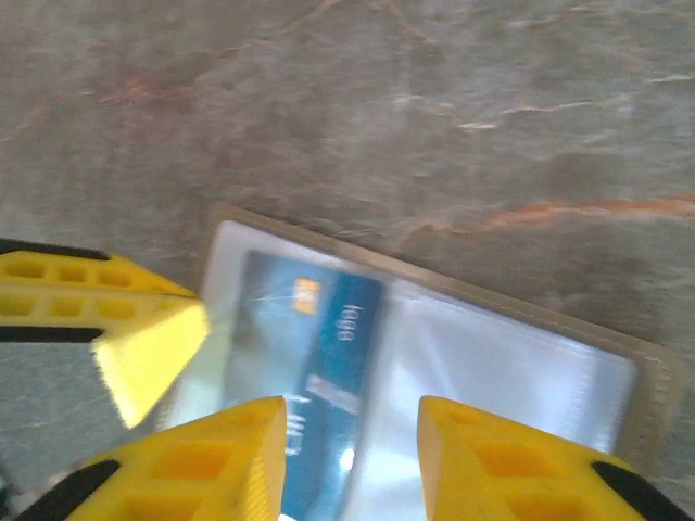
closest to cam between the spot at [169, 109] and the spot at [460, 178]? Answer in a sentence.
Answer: I'd say the spot at [460, 178].
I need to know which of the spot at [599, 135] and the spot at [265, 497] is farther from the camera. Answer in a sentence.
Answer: The spot at [599, 135] sits farther back.
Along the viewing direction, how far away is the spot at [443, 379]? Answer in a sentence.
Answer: That's 12.3 cm.
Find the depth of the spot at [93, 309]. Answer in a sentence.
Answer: I'd estimate 11.9 cm.
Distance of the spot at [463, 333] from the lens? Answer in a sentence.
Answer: Its depth is about 12.1 cm.
